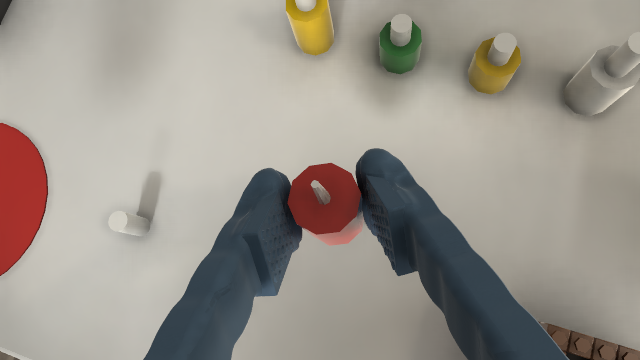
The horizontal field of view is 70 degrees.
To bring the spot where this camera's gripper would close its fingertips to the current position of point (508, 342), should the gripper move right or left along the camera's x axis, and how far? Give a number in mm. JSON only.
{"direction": "right", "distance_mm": 33}

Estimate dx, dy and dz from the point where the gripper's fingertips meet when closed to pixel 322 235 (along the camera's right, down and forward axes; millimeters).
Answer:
(-2, 13, -17)

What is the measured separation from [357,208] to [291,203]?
0.02 meters

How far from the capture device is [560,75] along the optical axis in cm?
28.0

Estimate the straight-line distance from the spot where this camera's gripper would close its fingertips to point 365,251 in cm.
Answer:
10.4

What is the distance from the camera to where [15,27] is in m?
0.34

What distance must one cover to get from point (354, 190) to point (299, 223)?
22mm

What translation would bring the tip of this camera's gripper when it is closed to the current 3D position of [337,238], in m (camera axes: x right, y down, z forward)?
(0.004, 0.016, -0.004)

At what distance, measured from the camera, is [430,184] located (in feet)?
0.90

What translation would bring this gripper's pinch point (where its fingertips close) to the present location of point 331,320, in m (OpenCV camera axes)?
(0.004, 0.075, 0.088)

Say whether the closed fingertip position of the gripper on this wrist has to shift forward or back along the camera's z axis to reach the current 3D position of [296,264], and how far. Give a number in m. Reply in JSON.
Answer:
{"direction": "forward", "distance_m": 0.098}

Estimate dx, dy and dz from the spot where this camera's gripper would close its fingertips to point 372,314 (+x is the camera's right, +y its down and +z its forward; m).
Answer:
(0.027, 0.071, 0.085)

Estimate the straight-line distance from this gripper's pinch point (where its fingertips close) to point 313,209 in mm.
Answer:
19

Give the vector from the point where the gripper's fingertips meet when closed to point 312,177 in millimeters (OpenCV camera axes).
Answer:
(-6, -8, -15)

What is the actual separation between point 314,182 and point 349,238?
55 millimetres

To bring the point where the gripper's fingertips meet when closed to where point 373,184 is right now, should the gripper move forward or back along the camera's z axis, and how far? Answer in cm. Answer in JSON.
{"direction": "back", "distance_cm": 2.6}

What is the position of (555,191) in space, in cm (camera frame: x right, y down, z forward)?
(13.7, 0.7, 26.4)

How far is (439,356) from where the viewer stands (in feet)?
0.83

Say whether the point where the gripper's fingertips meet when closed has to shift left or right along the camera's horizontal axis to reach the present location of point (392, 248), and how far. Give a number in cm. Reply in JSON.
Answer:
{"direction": "right", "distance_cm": 2.0}

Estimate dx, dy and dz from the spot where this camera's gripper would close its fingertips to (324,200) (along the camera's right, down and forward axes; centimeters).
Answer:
(-0.2, 0.0, -2.3)
